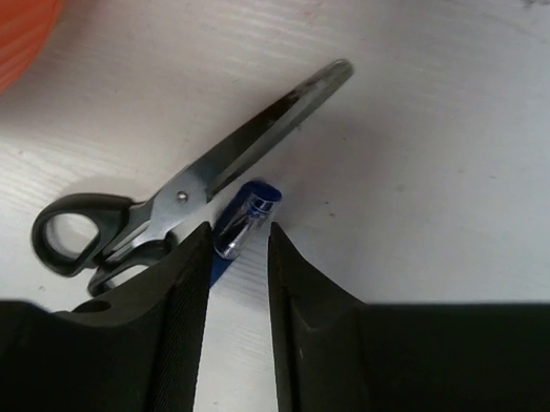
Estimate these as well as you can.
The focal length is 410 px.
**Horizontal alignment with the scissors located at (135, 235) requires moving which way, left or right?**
left

